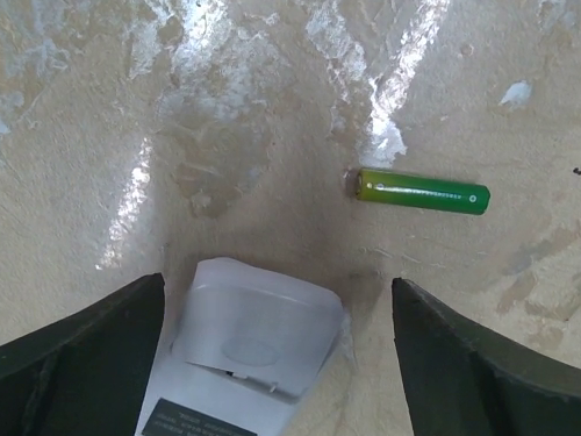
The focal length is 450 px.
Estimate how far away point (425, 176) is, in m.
0.153
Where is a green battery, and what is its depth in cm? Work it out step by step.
Position in the image: (380, 186)
Edge pixels: (356, 183), (489, 200)
Apparent size = √((489 - 356)² + (200 - 183)²) = 134 px
Actual size ≈ 4.4 cm
Distance from the camera = focal length × actual size / apparent size = 450 × 4.4 / 134 = 14.8 cm
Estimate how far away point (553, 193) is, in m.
0.158
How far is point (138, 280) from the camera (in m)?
0.134
